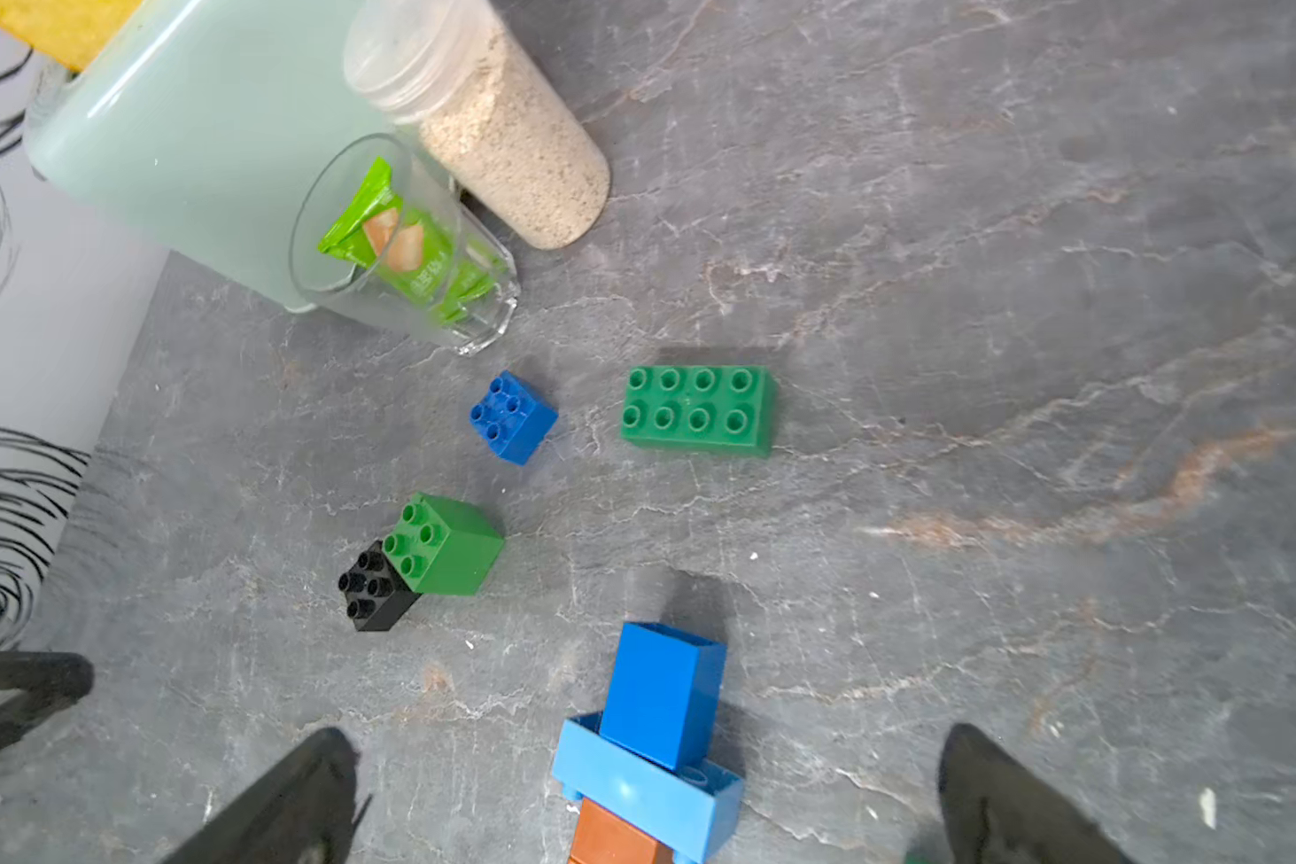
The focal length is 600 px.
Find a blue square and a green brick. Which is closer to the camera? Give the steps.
Blue square: at (668, 673), depth ≈ 21.4 cm
Green brick: at (692, 408), depth ≈ 25.2 cm
Depths: 21.4 < 25.2
Closer to the camera: blue square
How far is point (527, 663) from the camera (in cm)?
27.7
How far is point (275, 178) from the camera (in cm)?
31.9
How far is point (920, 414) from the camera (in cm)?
22.8
